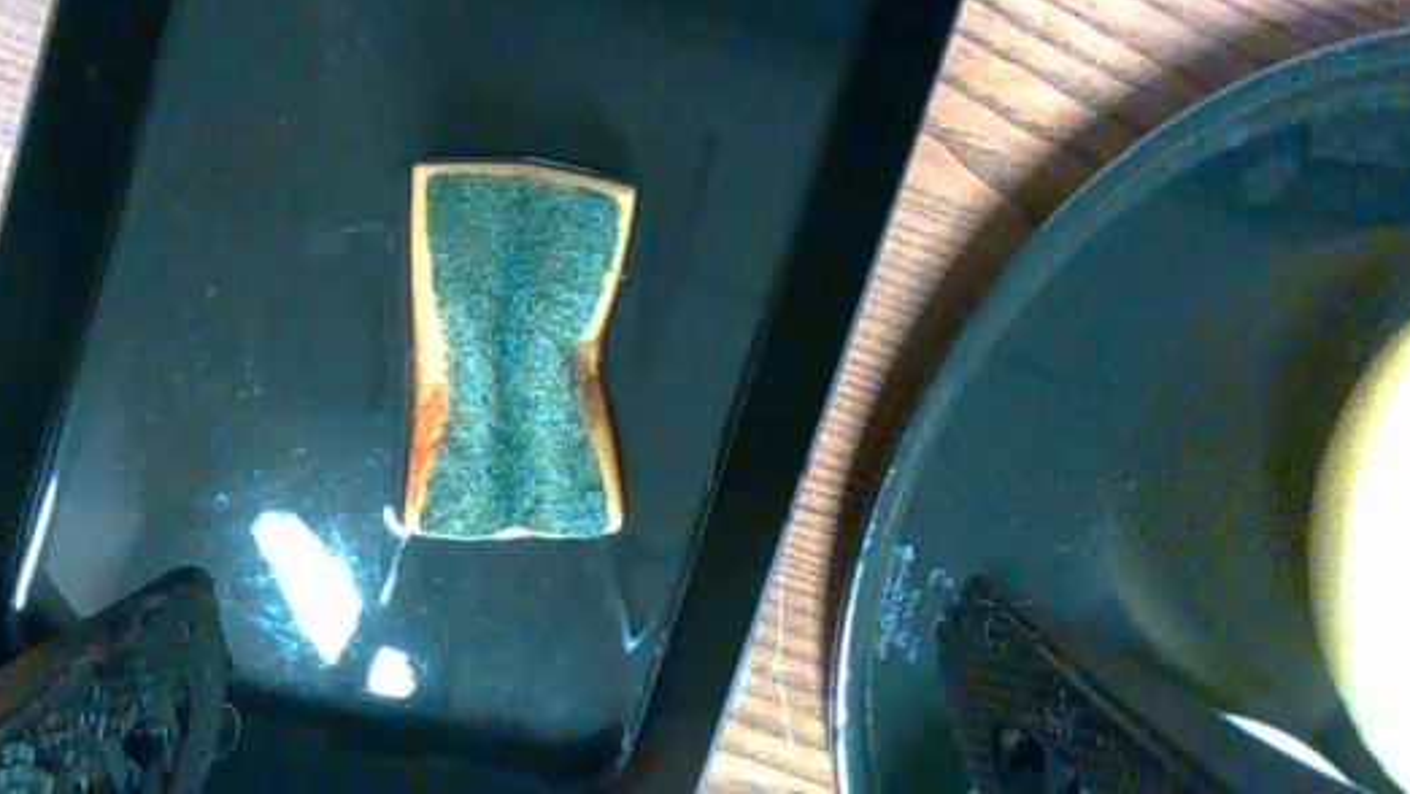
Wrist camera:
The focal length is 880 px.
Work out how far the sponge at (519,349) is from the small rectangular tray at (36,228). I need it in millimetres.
113 millimetres or so.
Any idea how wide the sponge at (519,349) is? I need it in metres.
0.05 metres
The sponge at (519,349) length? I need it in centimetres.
It's about 10 centimetres long.
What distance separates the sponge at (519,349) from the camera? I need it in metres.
It's roughly 0.22 metres from the lens.
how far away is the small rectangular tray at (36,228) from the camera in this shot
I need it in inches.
That's 8 inches.
